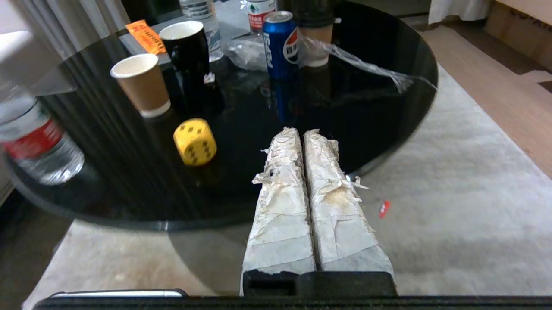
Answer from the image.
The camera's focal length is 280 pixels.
(1) Would you mind estimating how wide the brown paper cup is, in inches? Spell it out.
Solution: Three inches.
(2) How far away from the viewer does the brown paper cup sit, in inches? Spell it out.
Solution: Nineteen inches.
(3) Need to know how long the brown paper cup is before moving on. In inches, please. Spell it out.
Solution: Five inches.
